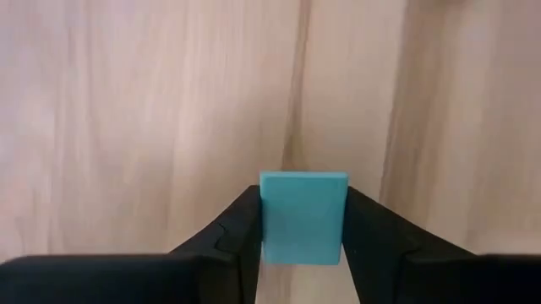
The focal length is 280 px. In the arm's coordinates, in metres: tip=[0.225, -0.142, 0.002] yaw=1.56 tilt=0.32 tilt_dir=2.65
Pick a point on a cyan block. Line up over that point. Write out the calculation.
Cyan block: pixel (303, 216)
Going straight down, the gripper lands at: (298, 202)
Gap right in the image ≈ -0.002 m
Gap up in the image ≈ -0.001 m
Image right, in the arm's axes = (cos(yaw), sin(yaw)) = (cos(1.56), sin(1.56)) = (0.011, 1.000)
Image up, in the arm's axes = (-sin(yaw), cos(yaw)) = (-1.000, 0.011)
Move = gap right × image right + gap up × image up = -0.002 × (0.011, 1.000) + (-0.001) × (-1.000, 0.011) = (0.001, -0.002) m
Goal = tip + move = (0.225, -0.142) + (0.001, -0.002) = (0.226, -0.144) m
Length of the move = √(0.001² + (-0.002)²) = 0.002 m
Already lined up (within 0.02 m)? 0.002 < 0.02, so yes
